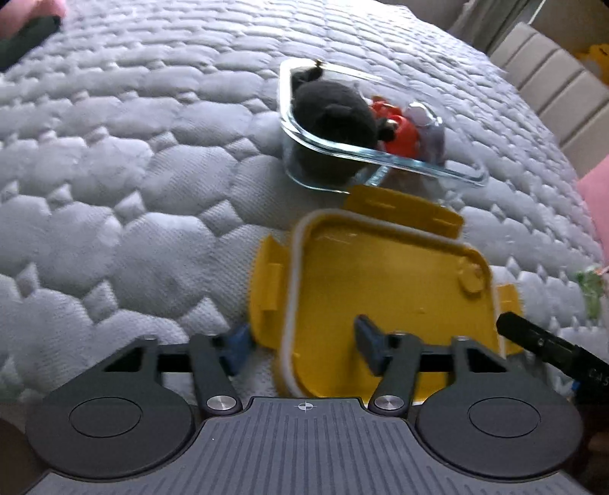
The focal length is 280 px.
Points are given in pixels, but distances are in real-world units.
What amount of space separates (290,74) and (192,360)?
0.227m

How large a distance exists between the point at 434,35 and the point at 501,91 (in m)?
0.341

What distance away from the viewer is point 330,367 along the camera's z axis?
0.154m

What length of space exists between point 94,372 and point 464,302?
0.763ft

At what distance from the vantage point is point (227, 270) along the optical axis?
0.555 ft

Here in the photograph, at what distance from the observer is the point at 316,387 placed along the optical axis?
14.7cm

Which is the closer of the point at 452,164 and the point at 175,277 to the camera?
the point at 175,277

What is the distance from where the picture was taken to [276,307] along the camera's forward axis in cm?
15.9

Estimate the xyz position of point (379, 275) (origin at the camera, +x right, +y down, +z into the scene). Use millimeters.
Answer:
(51, 17, 190)

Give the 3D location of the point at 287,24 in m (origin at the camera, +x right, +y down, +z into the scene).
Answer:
(-0.030, -0.420, 0.405)

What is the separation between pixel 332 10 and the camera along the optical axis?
533mm

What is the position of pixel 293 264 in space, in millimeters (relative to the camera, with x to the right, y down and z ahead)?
(-7, 8, 174)

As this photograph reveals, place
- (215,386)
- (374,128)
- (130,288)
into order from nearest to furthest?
(215,386) → (130,288) → (374,128)

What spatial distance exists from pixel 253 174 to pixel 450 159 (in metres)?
0.243

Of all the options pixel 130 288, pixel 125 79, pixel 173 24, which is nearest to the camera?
pixel 130 288

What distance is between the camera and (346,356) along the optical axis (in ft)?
0.522

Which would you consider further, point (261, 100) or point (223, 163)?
point (261, 100)

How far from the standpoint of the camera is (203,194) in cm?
19.0

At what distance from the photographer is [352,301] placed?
0.579ft

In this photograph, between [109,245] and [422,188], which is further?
[422,188]

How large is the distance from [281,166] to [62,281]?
18.5cm

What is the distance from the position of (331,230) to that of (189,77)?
240 millimetres

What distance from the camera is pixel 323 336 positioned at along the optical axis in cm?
16.2
